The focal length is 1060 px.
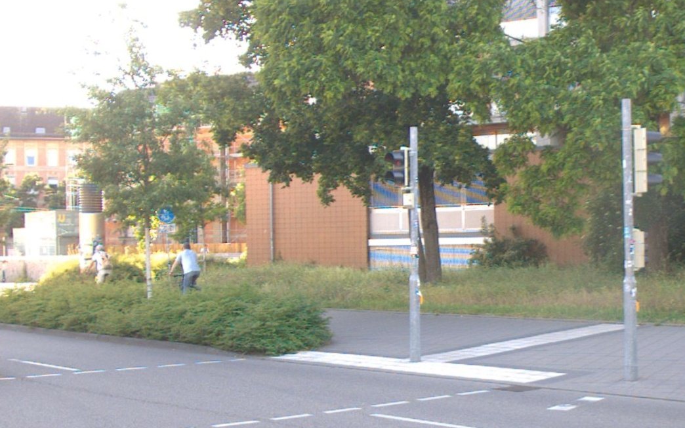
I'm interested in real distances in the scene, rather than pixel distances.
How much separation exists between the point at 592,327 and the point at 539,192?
13.8 ft

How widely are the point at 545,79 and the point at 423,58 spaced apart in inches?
103

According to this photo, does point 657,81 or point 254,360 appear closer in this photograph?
point 254,360

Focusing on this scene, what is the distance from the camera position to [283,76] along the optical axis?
22.4 m

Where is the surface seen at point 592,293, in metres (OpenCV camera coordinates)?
(5.55, 1.67, 23.13)

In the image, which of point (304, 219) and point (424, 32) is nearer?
point (424, 32)

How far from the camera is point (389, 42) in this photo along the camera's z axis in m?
21.9

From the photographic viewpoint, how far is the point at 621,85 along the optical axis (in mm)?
21085

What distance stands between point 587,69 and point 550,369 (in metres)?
8.99

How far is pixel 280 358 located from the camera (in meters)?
18.1

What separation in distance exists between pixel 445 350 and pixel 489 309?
6026 mm

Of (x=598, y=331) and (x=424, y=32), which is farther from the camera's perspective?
(x=424, y=32)

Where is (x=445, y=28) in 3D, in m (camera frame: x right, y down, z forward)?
(2.11, -3.63, 21.82)

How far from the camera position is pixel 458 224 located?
41.0 meters

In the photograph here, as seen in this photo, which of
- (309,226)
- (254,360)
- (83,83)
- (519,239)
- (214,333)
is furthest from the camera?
(309,226)

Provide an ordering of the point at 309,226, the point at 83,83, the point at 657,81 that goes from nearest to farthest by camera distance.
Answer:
the point at 657,81 → the point at 83,83 → the point at 309,226

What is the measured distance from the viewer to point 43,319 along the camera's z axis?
25548 millimetres

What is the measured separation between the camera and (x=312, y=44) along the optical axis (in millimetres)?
22387

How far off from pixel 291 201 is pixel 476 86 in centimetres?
2415

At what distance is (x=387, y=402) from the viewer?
477 inches

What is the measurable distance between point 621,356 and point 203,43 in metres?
17.1

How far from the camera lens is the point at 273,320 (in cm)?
1878

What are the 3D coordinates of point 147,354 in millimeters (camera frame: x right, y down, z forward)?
(-3500, 2423, 19563)
